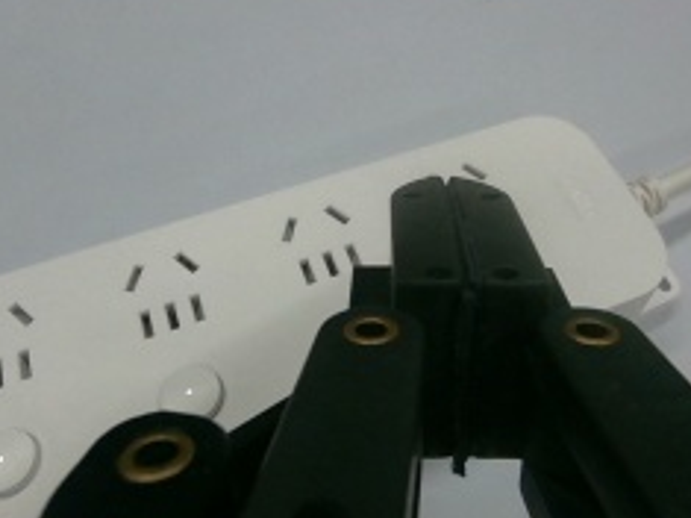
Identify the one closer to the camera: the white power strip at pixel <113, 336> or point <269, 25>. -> The white power strip at pixel <113, 336>
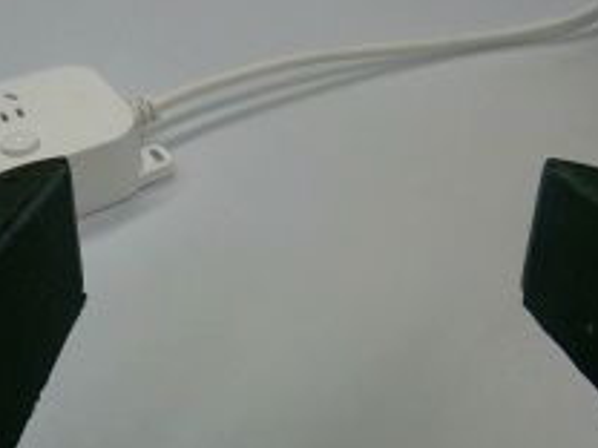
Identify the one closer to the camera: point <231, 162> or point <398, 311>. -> Point <398, 311>
